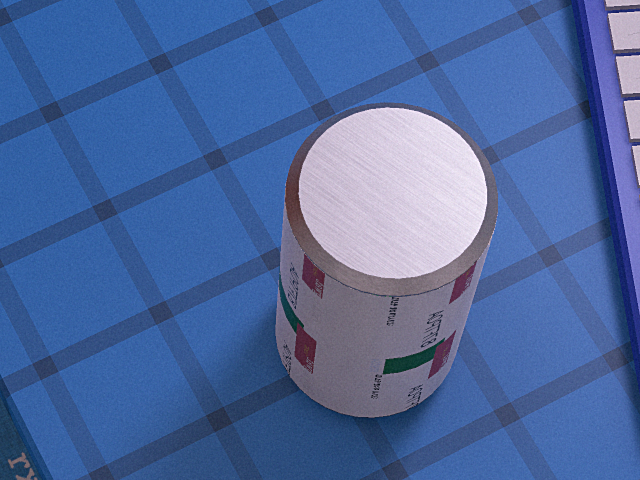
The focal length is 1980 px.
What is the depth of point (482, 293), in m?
0.726
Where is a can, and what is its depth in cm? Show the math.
Location: (381, 256)
Edges: (281, 253), (482, 267)
Apparent size = √((482 - 281)² + (267 - 253)²) = 201 px
Actual size ≈ 6.4 cm
Distance = focal length · actual size / apparent size = 1980 · 6.4 / 201 = 63.0 cm
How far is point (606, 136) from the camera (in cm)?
74.0
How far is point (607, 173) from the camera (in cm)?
73.6
